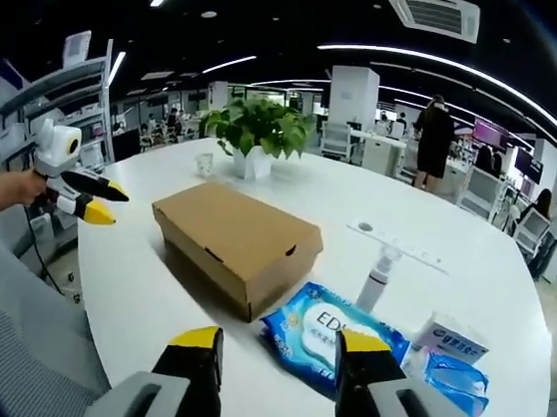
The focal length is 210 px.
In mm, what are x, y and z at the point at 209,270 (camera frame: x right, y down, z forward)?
(-96, 84, 270)

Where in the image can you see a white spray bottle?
(378, 274)

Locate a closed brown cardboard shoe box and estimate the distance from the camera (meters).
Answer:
[239, 236], 0.286 meters

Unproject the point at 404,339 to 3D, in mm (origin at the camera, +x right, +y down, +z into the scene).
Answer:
(161, 160, 192)

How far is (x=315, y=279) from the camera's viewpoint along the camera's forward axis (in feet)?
1.127

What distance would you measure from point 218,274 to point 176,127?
5.983 meters

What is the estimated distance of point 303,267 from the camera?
322mm

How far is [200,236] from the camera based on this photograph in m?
0.281

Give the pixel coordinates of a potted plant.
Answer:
(259, 130)

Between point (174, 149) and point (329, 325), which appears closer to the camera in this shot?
point (329, 325)

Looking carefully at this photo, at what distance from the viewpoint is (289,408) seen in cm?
15.2

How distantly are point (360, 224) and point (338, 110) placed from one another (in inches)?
215.97

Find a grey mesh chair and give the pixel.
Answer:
(9, 314)

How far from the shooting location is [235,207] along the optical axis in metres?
0.365

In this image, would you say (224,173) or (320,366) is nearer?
(320,366)

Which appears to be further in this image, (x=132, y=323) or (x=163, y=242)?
(x=163, y=242)

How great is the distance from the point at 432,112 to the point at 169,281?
286.5cm

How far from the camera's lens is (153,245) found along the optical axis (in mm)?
399

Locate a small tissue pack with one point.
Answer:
[453,342]

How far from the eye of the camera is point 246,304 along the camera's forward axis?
9.43 inches

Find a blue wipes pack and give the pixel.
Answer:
(333, 332)

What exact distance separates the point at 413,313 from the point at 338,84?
5942 millimetres

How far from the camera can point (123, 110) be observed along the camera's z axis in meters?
4.521
